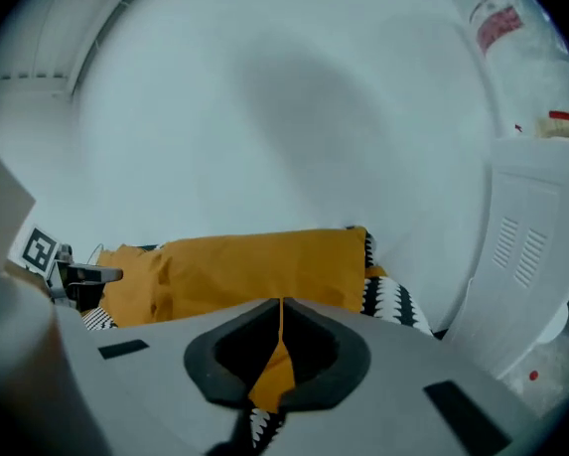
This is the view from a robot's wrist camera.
[INFO] the spot at x=398, y=248 z distance from camera: 33.3 centimeters
[INFO] measured depth of the spot at x=211, y=127: 34.4 centimeters
[INFO] dist the spot at x=319, y=103 to the spot at x=211, y=127: 29.1 centimeters
